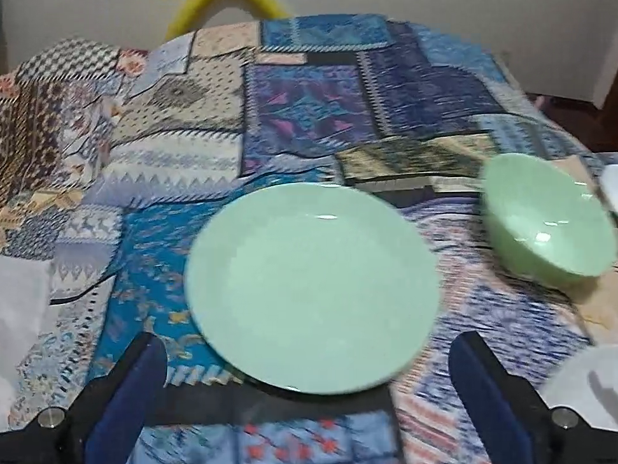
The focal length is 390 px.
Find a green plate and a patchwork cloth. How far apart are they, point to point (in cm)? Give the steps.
Green plate: pixel (312, 287), depth ≈ 28.4 cm
Patchwork cloth: pixel (309, 93), depth ≈ 60.9 cm
Difference in the image plane ≈ 26.4 cm
Depth difference = 60.9 − 28.4 = 32.5 cm
Distance = √(difference in the image plane² + depth difference²) = √(26.4² + 32.5²) = 41.9 cm
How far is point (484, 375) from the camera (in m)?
0.087
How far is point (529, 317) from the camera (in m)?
0.254
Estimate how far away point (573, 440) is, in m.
0.058
